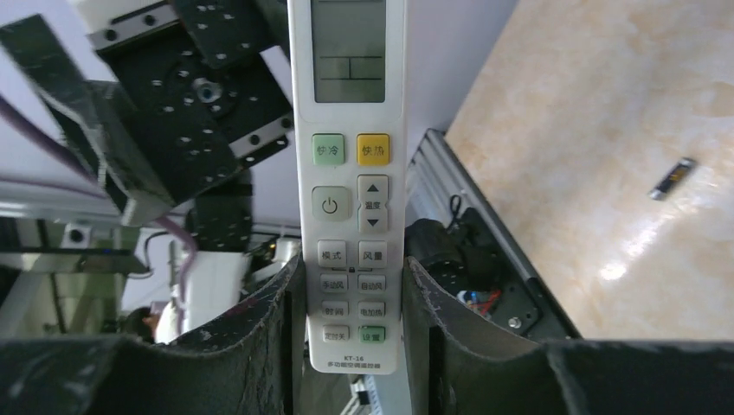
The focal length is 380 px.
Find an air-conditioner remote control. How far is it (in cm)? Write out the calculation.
Position in the image: (349, 172)
Opposite edges: (299, 187), (404, 187)
Apparent size = 404 − 299 = 105 px
True size ≈ 3.3 cm
Distance = focal length × true size ÷ apparent size = 380 × 3.3 ÷ 105 = 11.9 cm
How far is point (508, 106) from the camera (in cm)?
53.4
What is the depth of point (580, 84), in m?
0.430
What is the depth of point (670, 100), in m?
0.342
